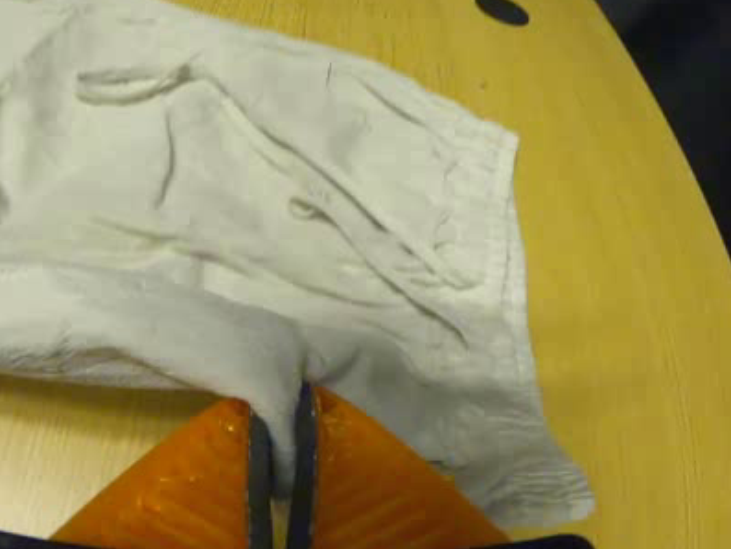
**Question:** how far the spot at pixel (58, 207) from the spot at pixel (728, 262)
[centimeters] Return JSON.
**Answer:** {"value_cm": 42.4}

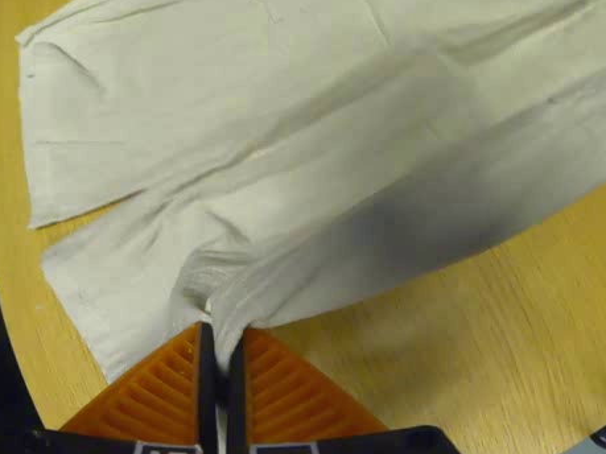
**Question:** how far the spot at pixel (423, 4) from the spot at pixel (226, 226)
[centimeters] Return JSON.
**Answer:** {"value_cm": 20.5}

